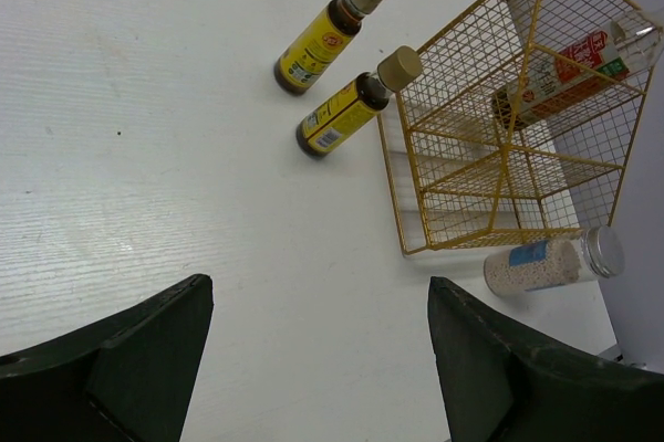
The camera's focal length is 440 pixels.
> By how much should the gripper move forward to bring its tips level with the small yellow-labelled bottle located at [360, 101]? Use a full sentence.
Projected onto the approach axis, the distance from the fingertips to the small yellow-labelled bottle located at [360, 101] comes to 9.8 in.
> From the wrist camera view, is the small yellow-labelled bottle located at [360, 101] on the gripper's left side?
No.
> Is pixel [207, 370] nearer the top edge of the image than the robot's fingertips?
No.
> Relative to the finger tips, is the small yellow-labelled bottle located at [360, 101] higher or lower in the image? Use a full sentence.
The small yellow-labelled bottle located at [360, 101] is higher in the image.
